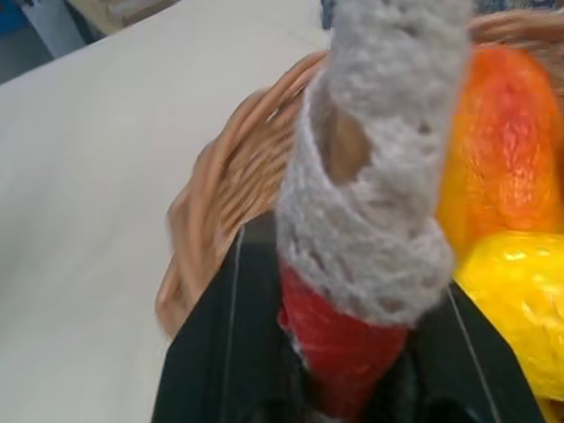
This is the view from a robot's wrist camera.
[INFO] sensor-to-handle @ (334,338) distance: 6.0 cm.
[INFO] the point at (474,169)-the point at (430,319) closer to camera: The point at (430,319).
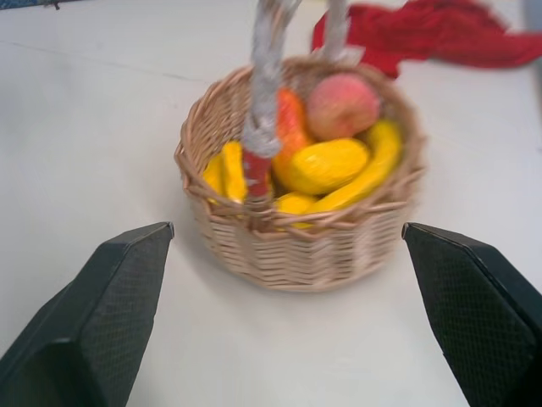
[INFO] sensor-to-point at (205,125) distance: 29.6 cm.
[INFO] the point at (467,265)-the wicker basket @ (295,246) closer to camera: The point at (467,265).
